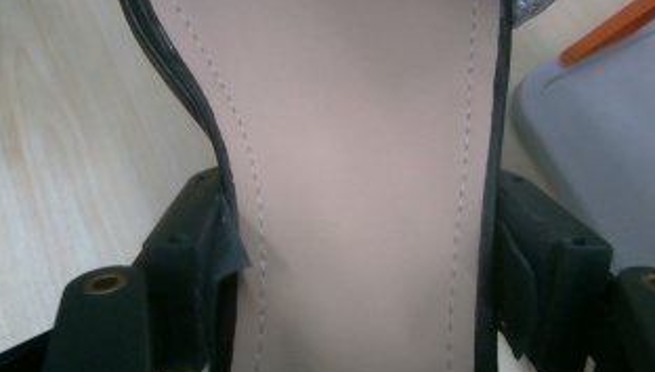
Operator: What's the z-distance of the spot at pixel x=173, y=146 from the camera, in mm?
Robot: 224 mm
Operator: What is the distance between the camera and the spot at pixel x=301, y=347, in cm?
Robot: 8.2 cm
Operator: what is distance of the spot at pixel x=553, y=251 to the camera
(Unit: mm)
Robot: 70 mm
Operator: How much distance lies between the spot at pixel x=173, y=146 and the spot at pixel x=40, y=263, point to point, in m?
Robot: 0.083 m
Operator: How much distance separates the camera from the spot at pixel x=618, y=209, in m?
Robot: 0.212 m
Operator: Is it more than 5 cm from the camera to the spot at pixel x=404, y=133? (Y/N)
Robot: Y
